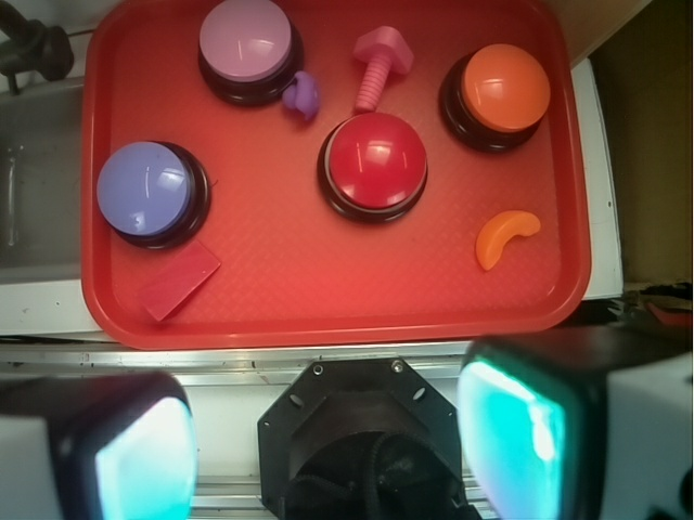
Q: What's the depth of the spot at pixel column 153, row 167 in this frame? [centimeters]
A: It's about 27.3 cm away.
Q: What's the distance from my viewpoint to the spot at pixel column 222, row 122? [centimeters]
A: It's roughly 30.8 cm from the lens.
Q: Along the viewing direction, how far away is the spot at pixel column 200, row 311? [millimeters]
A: It's about 299 mm away.
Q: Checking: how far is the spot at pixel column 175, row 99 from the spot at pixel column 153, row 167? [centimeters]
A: I'd say 8.0 cm.
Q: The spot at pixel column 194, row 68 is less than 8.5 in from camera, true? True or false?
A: false
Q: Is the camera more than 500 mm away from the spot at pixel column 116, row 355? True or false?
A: false
